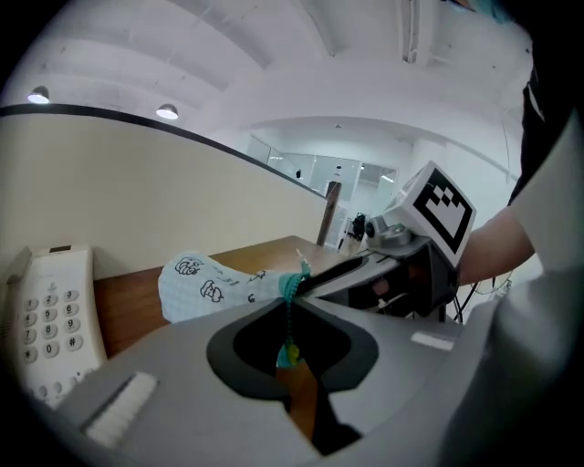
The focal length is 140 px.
Which one is deeper in the image, the point at [203, 223] or the point at [330, 108]? Reply in plain English.
When the point at [330, 108] and the point at [203, 223] are compared by camera distance, the farther is the point at [330, 108].
Can you measure the point at [389, 292] to the point at [242, 111]? No need to be exact. Reply in plain English.
A straight line from the point at [389, 292] to the point at [242, 111] would be 12 feet long.
Let me check the distance from the point at [295, 146] to the point at [203, 223]. No need to be exact. Reply in plain English.
Going straight from the point at [295, 146] to the point at [203, 223] covers 14 feet.
Which of these is closer to the viewer: the point at [180, 195] or the point at [389, 292]? Reply in plain English.
The point at [180, 195] and the point at [389, 292] differ in depth, and the closer of them is the point at [389, 292].
Can you tell how much farther the camera is from the point at [242, 111] than from the point at [335, 183]? No need to be exact. Reply in plain English.
The depth offset of the point at [242, 111] relative to the point at [335, 183] is 2 feet.
How far is the point at [295, 146] from me, looking through this camera? No need to be exact. Reply in plain English.
The distance between the lens and the point at [295, 146] is 12 feet.
